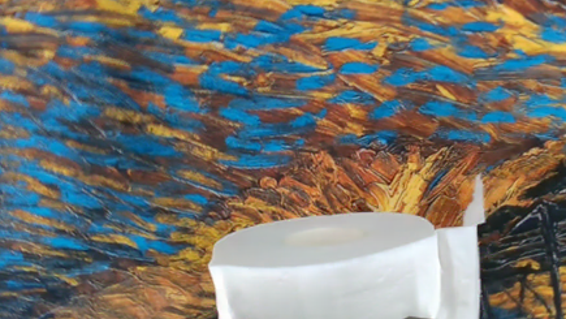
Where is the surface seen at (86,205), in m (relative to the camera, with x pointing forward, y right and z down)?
(0.381, -0.122, 0.029)

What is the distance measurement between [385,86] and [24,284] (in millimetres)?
259

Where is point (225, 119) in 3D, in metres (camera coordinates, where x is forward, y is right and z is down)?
(0.373, -0.036, -0.025)

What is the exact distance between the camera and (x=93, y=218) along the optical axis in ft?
1.254

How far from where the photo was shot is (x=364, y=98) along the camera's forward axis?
367mm

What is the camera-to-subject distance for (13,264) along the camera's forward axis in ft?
1.264

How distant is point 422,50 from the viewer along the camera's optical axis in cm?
35.9

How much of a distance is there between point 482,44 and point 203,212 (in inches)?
8.05

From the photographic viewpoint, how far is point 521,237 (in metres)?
0.368

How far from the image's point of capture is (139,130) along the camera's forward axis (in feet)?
1.222

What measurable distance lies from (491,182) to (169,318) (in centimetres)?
22.5

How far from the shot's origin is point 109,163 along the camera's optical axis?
1.233ft

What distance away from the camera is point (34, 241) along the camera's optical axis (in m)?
0.384

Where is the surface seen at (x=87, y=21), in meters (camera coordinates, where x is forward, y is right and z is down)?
(0.369, -0.116, -0.083)

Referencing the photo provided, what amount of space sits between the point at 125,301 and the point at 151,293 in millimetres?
17

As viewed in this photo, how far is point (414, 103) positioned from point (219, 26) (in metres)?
0.129

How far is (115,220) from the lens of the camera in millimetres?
381

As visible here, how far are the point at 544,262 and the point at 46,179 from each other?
32.1 centimetres
